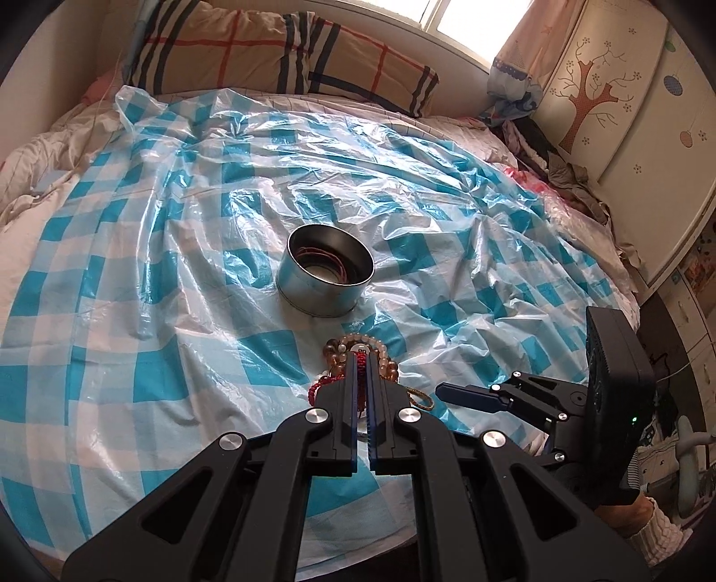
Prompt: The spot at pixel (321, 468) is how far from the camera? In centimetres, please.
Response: around 6.7 cm

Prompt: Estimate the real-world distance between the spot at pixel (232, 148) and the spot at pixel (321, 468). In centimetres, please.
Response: around 56.6 cm

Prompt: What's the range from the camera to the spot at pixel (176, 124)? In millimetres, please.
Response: around 474 mm

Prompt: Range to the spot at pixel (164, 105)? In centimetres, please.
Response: around 48.4 cm

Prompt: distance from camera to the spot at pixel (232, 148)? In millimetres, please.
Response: around 458 mm

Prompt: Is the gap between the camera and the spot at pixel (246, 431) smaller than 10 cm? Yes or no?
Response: no

